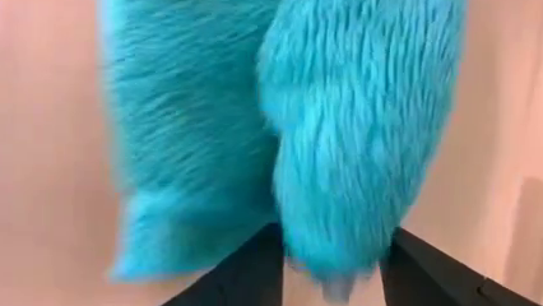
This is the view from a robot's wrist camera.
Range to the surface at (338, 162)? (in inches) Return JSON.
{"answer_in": 3.4}
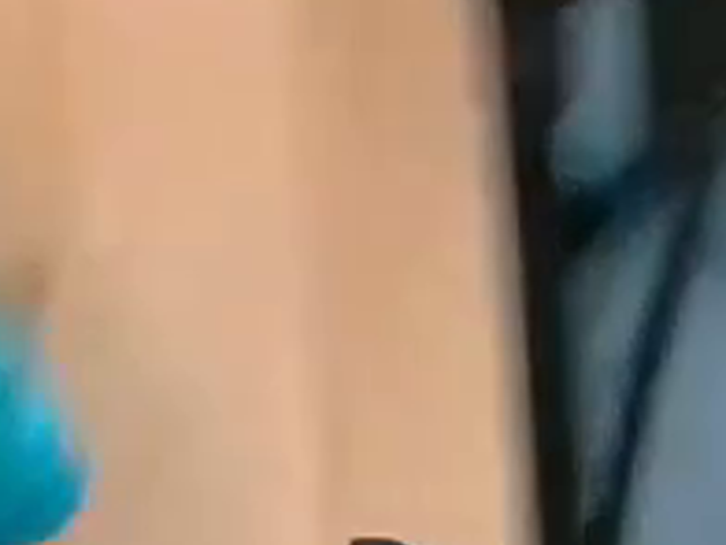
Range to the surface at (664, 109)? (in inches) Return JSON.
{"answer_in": 10.7}
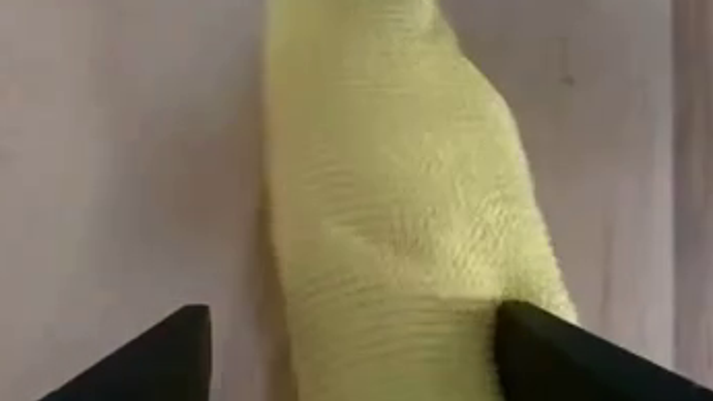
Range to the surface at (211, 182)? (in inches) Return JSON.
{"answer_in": 5.3}
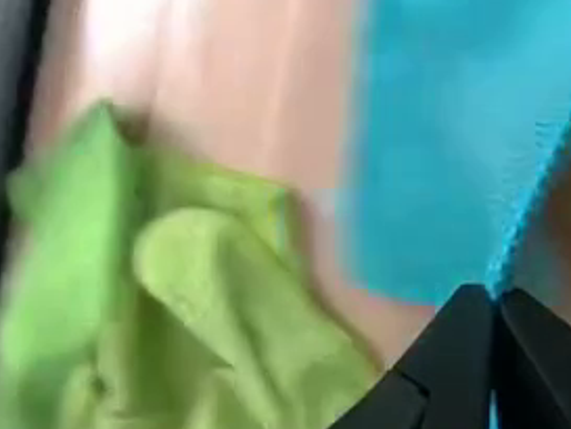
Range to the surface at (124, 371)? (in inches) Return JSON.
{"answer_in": 14.2}
